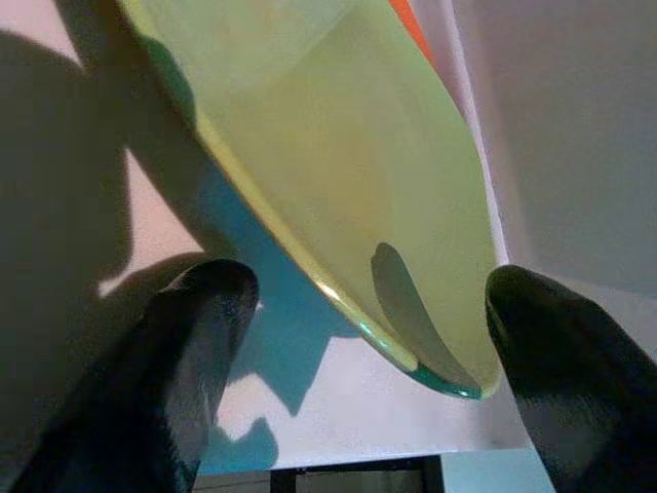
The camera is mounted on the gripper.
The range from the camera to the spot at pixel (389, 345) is 8.1cm.
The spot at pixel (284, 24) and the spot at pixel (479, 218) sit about 13.7cm from each other.
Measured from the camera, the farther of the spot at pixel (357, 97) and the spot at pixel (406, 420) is the spot at pixel (357, 97).
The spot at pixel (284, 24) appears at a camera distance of 15.1cm.
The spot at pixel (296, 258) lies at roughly 7.3cm from the camera.
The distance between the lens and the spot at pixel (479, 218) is 22.2cm.
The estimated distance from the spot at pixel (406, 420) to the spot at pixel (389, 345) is 8.2cm.
